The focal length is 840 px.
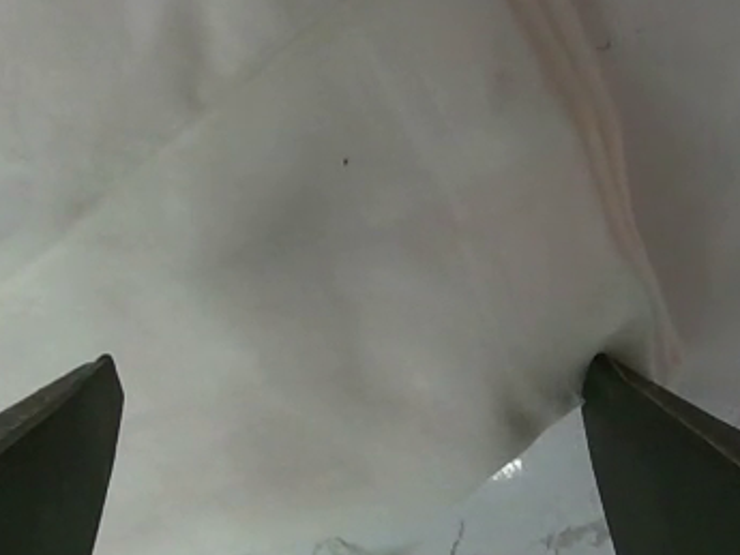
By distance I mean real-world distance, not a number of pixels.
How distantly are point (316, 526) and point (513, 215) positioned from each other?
0.282 feet

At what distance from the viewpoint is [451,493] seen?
172 mm

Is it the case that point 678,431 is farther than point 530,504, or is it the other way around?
point 530,504

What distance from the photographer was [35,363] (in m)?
0.20

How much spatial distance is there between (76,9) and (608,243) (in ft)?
0.35

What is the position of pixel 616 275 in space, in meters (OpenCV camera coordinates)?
(0.042, 0.000, 0.144)

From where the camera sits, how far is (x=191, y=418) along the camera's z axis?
7.35 inches

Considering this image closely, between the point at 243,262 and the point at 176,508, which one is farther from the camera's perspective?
the point at 176,508

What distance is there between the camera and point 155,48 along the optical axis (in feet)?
0.51

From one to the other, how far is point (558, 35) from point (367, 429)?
8.6 cm

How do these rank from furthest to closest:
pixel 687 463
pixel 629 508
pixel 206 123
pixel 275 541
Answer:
pixel 275 541 → pixel 206 123 → pixel 629 508 → pixel 687 463

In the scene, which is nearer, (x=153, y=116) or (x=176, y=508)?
(x=153, y=116)

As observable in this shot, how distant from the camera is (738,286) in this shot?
0.457 feet

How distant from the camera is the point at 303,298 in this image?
166mm

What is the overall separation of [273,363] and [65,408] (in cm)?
5.7

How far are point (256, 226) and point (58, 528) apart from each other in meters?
0.07

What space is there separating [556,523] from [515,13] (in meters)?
0.10

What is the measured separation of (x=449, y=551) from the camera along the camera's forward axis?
17.8cm

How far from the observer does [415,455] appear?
17.2 cm

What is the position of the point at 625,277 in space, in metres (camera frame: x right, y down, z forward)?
(0.044, 0.000, 0.144)

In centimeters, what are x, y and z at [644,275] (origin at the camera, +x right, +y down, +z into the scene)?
(4.7, 0.0, 14.3)

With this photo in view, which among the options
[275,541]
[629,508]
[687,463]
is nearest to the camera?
[687,463]

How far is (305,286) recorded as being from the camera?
16.5 cm
